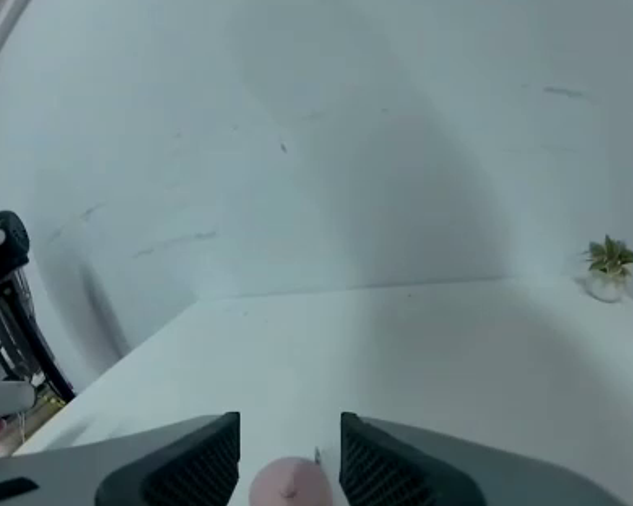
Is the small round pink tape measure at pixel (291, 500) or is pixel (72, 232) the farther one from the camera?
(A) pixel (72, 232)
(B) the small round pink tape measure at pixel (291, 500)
(A)
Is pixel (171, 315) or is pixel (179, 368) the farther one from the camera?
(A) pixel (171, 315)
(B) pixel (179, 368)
(A)
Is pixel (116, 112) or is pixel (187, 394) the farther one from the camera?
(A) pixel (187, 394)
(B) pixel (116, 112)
(B)
